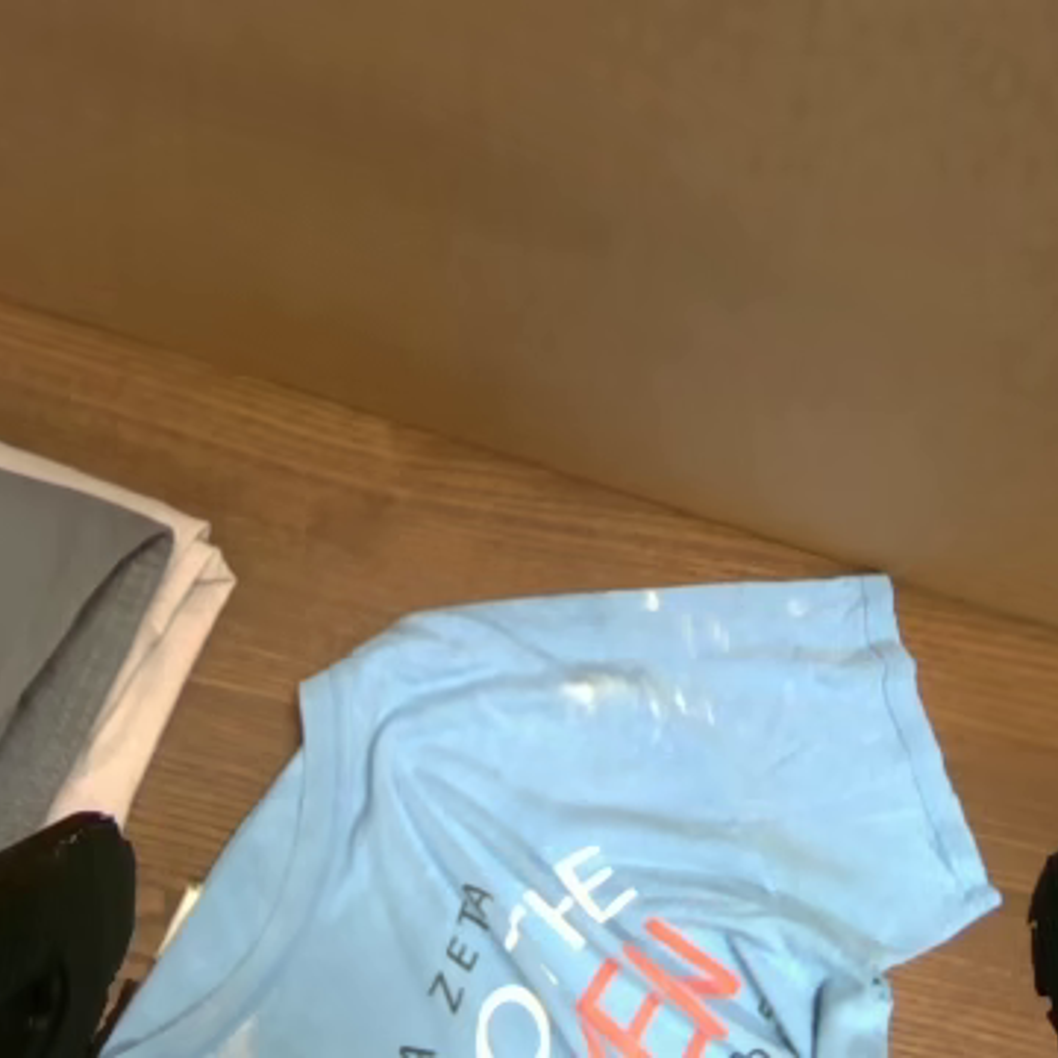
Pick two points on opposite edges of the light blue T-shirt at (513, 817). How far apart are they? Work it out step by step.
True size ≈ 35.3 cm
Endpoints: (251, 817), (962, 817)
Size in pixels = 962 − 251 = 711 px
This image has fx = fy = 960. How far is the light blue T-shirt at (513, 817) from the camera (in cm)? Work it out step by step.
Distance from the camera = focal length × true size ÷ size in pixels = 960 × 35.3 ÷ 711 = 47.7 cm
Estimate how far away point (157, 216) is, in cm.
40.6
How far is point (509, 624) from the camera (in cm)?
48.3
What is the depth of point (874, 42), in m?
0.272
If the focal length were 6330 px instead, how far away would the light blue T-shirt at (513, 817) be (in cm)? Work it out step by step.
Distance from the camera = focal length × true size ÷ size in pixels = 6330 × 35.3 ÷ 711 = 314.3 cm
